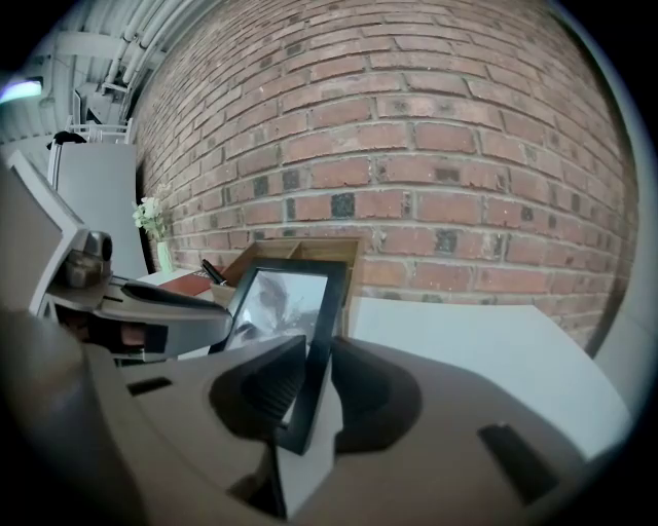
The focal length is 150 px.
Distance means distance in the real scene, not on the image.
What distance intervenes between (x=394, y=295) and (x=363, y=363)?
0.726 feet

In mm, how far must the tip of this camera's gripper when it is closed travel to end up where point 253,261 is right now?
101

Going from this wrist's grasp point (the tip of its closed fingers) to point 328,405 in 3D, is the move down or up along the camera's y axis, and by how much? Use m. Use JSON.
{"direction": "down", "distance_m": 0.068}

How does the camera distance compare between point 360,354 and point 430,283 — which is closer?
point 360,354

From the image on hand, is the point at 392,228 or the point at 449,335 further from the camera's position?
the point at 392,228

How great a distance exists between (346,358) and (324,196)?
0.816 ft

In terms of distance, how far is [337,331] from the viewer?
118 mm

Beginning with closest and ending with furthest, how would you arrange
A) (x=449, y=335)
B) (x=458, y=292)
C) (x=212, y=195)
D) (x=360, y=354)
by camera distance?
(x=360, y=354)
(x=449, y=335)
(x=458, y=292)
(x=212, y=195)

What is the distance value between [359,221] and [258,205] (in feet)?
0.713

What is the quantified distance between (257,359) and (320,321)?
0.063 meters

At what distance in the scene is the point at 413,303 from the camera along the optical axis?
0.250m

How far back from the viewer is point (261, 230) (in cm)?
32.8

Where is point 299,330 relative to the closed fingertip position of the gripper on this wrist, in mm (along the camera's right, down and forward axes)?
(-12, 4, 16)

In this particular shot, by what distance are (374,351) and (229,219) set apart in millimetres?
416

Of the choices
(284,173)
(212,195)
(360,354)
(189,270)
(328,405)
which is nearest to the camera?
(360,354)

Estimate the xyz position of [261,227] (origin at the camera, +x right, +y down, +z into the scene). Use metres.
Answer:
(-0.135, -0.078, 0.326)

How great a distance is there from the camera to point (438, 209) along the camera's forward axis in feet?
0.671

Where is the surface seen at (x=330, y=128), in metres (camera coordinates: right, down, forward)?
(0.014, -0.234, 0.222)

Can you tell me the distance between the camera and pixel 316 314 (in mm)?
124

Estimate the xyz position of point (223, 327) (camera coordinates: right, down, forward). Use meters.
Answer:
(-0.083, 0.054, 0.112)

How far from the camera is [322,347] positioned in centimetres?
11.3

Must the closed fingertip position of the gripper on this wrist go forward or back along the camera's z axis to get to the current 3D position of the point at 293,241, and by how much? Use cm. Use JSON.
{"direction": "forward", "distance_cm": 13.4}

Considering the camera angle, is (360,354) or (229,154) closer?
(360,354)

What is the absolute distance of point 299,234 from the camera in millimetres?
299

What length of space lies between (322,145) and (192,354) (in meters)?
0.375

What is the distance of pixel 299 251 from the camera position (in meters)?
0.233

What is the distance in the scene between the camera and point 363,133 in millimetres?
208
